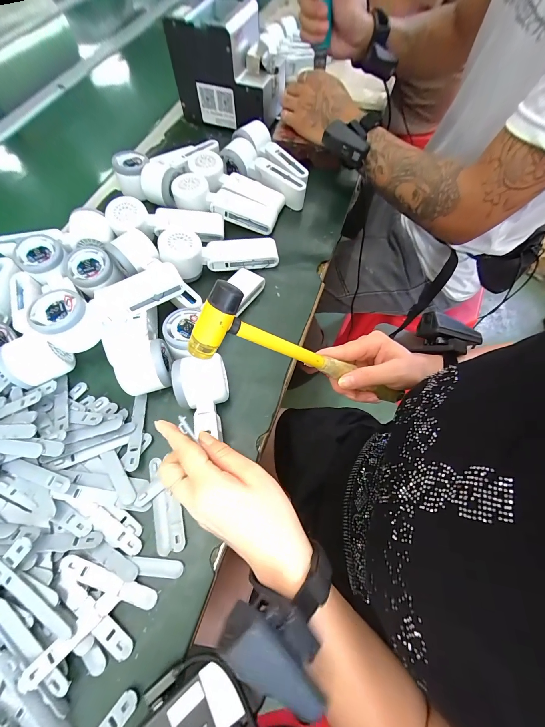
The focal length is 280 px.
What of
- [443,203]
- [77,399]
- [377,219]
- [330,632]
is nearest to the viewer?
[330,632]

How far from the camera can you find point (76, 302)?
312 millimetres

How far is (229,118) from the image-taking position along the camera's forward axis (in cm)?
57.9

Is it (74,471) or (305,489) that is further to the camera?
(305,489)

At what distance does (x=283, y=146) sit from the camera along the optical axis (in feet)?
1.674

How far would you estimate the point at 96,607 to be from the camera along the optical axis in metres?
0.248

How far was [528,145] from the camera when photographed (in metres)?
0.317

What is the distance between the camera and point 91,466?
0.983 ft

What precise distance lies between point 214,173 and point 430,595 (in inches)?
22.58

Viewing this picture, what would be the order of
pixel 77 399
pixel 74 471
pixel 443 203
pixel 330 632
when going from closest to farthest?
pixel 330 632
pixel 74 471
pixel 77 399
pixel 443 203

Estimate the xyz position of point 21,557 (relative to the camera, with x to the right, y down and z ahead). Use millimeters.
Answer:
(-225, 174, 244)

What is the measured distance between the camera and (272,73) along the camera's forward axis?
544 millimetres

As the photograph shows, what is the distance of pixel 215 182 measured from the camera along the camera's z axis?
0.465 metres

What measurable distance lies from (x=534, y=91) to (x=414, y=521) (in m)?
0.465

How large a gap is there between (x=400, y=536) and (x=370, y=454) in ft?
0.466

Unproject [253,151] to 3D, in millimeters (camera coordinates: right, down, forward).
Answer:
(-32, -370, 490)

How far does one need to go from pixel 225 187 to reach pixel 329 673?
0.582 metres

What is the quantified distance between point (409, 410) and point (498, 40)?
0.513 m

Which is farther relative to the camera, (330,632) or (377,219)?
(377,219)

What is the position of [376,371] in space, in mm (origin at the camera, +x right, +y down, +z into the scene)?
(107, 9, 282)

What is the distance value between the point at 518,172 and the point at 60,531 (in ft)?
2.106

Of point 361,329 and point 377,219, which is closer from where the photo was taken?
point 377,219

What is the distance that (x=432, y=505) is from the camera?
7.20 inches
